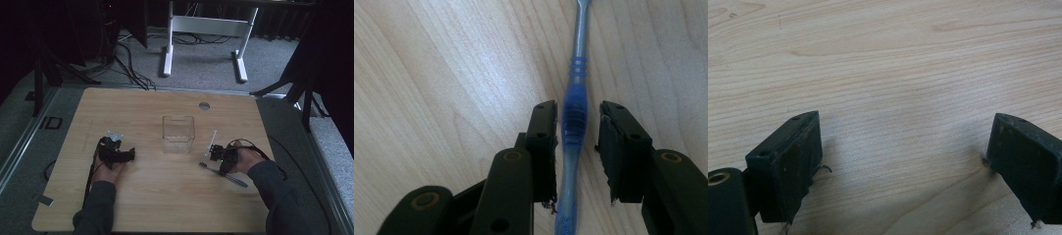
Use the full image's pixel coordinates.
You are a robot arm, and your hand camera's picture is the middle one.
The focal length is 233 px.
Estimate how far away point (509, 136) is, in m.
0.13
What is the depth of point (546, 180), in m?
0.08
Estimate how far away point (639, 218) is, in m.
0.15
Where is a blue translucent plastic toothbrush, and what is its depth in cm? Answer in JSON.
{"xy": [576, 116], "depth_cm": 9.6}
